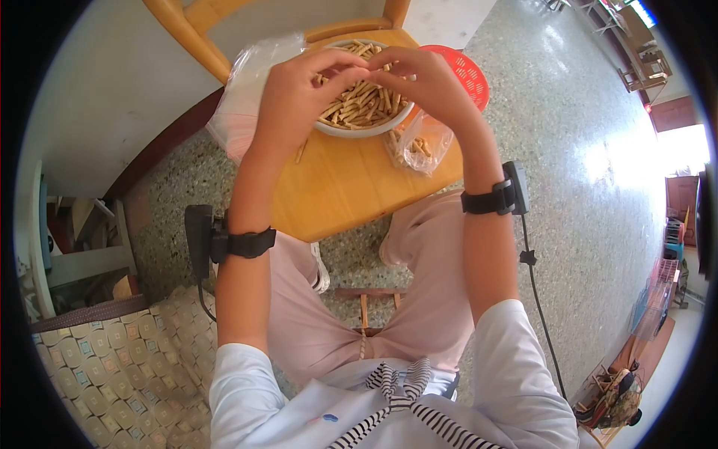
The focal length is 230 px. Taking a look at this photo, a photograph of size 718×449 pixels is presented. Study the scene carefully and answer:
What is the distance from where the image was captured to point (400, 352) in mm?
375

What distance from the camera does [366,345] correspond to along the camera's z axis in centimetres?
39.3

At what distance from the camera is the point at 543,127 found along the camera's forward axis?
0.844 meters

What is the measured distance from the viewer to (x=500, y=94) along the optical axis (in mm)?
802

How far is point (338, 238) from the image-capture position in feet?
2.624

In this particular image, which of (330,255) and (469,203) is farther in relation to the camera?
(330,255)

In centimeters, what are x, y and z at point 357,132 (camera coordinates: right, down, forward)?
(-1.1, -12.7, 30.7)

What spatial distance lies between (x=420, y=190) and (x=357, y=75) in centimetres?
23.4

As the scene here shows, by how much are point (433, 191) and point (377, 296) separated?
1.747 ft

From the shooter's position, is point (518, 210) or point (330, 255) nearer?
point (518, 210)

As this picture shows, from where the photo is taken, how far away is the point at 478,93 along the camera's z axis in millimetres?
345

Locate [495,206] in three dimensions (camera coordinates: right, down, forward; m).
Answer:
(0.143, -0.019, 0.223)

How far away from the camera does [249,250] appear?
0.210 m

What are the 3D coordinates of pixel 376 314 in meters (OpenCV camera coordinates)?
(0.043, 0.340, 0.814)

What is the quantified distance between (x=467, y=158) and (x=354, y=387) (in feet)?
1.278

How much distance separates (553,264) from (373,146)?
1.106 metres

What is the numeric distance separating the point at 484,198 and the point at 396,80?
0.526 feet

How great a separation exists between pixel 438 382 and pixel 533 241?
80.5cm

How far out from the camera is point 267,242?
0.229 meters

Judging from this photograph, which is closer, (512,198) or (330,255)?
(512,198)

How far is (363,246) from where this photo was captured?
0.803m
